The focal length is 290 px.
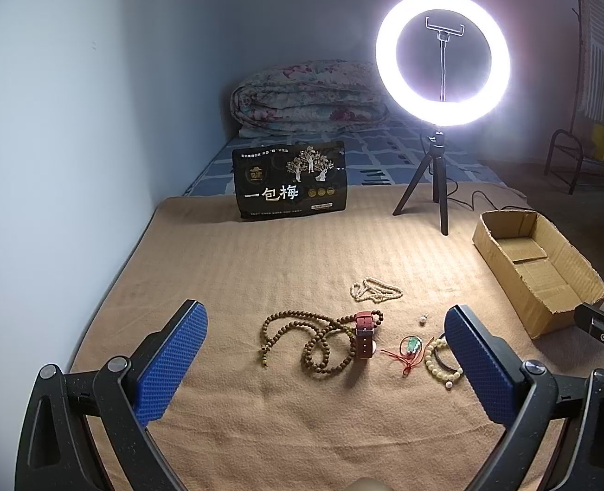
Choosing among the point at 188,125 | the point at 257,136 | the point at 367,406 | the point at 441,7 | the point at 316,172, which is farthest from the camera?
the point at 257,136

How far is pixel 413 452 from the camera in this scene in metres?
0.23

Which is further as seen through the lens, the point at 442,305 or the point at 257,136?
the point at 257,136

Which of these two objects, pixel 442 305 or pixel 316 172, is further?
pixel 316 172

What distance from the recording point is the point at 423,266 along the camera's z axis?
0.46 m

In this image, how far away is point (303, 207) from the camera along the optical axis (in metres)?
0.61

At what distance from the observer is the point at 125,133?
500 mm

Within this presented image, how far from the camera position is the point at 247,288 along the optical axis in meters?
0.45

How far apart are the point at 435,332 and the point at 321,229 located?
1.009 ft

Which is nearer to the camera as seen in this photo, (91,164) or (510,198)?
(91,164)

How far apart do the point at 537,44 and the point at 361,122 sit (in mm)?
1647

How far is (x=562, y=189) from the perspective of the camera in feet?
4.29

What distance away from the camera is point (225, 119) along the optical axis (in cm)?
115.6

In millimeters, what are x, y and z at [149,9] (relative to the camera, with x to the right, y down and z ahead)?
(-408, -581, 456)

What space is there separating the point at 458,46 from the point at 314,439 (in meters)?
0.63

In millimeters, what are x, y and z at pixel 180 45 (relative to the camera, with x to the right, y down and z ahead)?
(-396, -607, 671)

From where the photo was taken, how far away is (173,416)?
27.5cm

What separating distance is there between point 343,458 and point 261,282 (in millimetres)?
297

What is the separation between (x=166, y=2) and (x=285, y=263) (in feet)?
2.63

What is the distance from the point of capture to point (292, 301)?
42.3cm

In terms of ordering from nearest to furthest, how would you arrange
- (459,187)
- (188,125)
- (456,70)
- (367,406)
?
(367,406) < (456,70) < (459,187) < (188,125)

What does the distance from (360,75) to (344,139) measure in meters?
0.32

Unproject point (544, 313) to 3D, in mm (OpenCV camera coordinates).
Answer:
(317, 100, 268)
